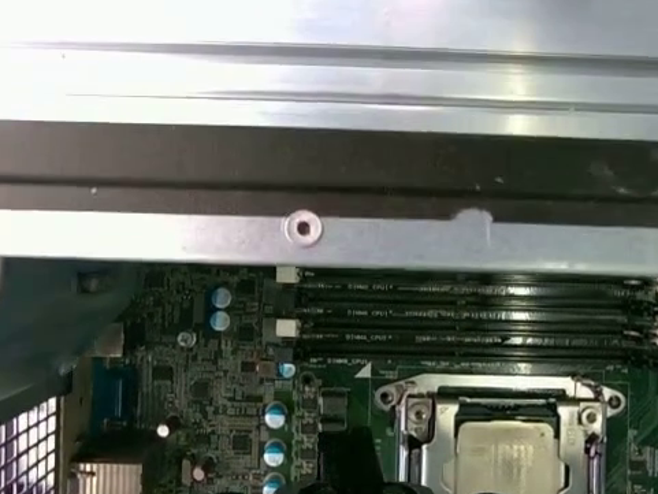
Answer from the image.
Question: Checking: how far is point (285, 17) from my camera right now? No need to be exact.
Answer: 25 centimetres, roughly.

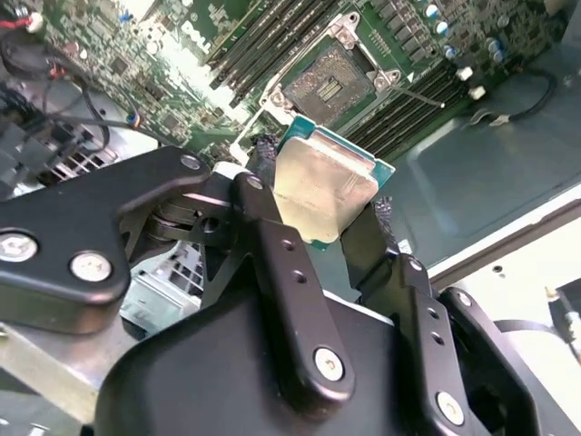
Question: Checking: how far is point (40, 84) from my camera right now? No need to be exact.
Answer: 29 centimetres, roughly.

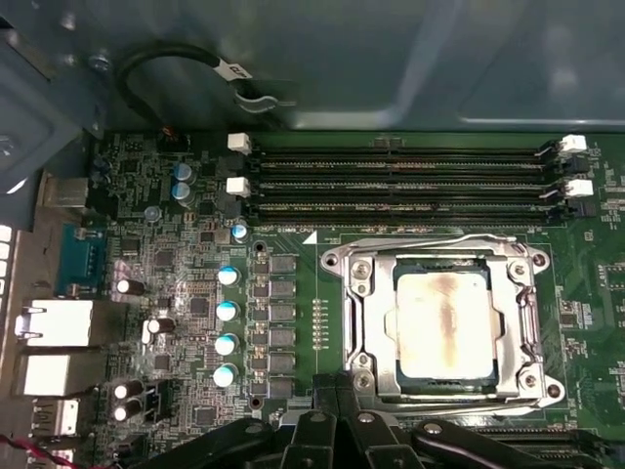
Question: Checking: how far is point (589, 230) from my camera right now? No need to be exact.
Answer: 18 centimetres, roughly.

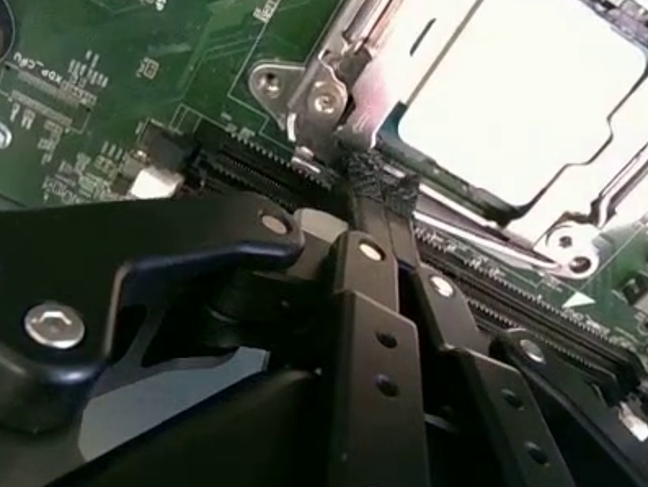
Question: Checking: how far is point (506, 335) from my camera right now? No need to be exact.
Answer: 12 centimetres, roughly.

